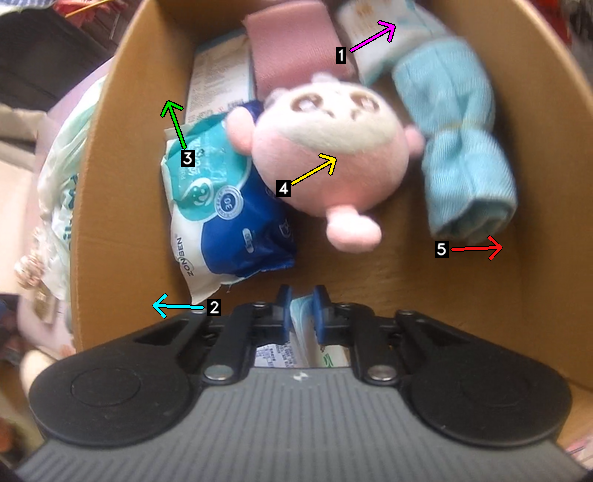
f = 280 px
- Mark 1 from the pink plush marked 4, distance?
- About 6.6 inches
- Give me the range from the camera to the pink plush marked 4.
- About 5.4 inches
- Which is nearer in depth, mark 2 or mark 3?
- Mark 2
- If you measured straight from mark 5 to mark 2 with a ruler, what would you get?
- About 10.2 inches
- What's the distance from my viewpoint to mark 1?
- About 7.4 inches
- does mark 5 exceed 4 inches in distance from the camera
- Yes
